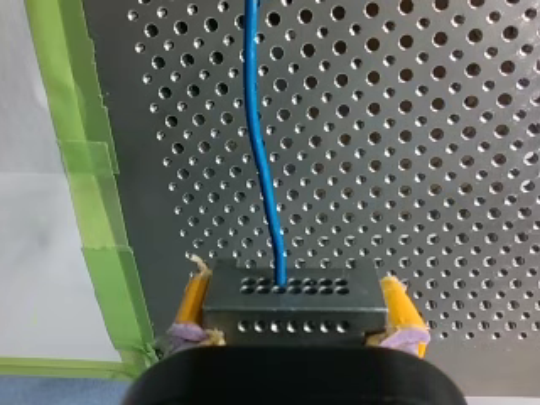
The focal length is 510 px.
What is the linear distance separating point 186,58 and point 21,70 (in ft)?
0.398

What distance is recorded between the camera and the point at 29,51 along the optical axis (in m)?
0.361

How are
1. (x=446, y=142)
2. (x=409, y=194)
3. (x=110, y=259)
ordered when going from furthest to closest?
(x=110, y=259) > (x=409, y=194) > (x=446, y=142)

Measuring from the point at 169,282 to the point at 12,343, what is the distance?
0.634 feet

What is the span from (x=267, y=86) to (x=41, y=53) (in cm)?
15.7

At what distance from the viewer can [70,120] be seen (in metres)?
0.377

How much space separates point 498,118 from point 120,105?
0.838 ft

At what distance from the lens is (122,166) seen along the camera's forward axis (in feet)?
1.269

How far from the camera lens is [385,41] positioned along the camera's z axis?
0.315 m

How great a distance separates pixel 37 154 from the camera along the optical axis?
0.398 metres

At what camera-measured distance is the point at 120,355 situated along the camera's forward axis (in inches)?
19.00

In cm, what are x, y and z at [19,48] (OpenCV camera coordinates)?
(-17.2, -10.6, 36.1)

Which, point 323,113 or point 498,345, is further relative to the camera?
point 498,345

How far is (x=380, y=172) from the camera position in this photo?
35.4cm

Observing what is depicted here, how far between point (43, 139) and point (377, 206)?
254 millimetres

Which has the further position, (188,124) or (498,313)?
(498,313)

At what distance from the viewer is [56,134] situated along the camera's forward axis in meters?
0.384

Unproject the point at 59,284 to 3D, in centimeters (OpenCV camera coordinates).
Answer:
(-18.4, 7.2, 45.4)

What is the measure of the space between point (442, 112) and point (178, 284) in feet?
0.820

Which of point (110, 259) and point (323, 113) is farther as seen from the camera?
point (110, 259)

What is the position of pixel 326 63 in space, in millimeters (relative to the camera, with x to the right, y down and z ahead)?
(37, -90, 330)

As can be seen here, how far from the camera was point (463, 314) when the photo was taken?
39.5 cm

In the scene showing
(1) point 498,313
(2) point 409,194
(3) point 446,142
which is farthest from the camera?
(1) point 498,313
